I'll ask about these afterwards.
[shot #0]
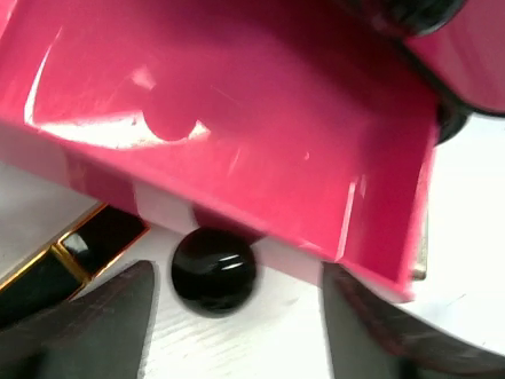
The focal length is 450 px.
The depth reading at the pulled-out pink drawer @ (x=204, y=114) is 18.0 cm.
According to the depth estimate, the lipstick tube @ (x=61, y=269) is 18.0 cm from the camera.
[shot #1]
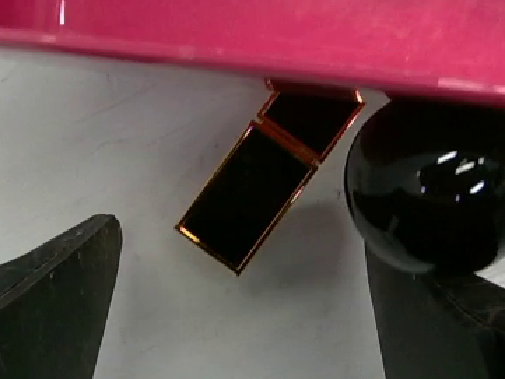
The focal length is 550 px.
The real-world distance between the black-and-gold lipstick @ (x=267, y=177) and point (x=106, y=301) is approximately 5.3 cm.
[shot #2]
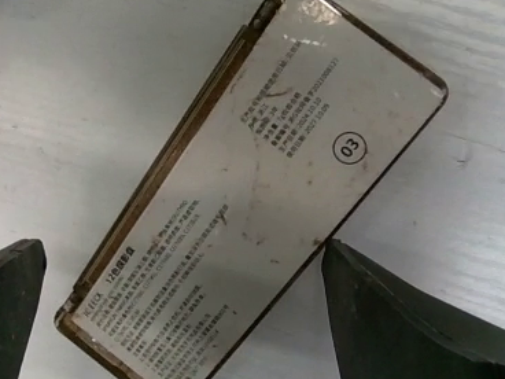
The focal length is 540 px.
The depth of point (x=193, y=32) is 14.9 cm.
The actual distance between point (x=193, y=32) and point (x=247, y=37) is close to 2.0 cm.
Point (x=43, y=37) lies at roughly 15.7 cm from the camera.
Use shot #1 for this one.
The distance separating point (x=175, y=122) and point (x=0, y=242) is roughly 6.9 cm.
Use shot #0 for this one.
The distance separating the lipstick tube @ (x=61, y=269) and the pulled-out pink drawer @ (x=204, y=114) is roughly 8.5 cm.
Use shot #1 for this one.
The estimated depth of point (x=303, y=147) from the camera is 14.9 cm.
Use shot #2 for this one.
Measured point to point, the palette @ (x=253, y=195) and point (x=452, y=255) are 5.6 cm apart.
